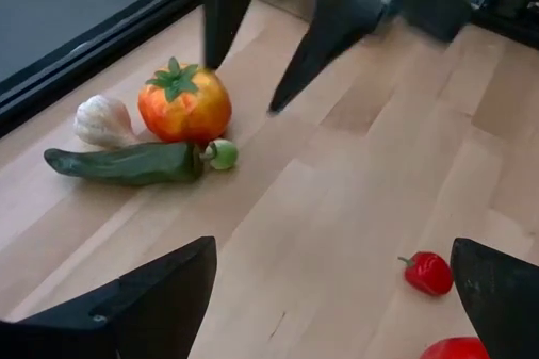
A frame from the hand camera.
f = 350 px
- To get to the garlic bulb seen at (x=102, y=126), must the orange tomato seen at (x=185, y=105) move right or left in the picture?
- left
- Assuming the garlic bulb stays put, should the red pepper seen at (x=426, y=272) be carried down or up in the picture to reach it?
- up
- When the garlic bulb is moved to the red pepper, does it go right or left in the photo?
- right
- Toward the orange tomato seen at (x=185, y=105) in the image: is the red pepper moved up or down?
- up
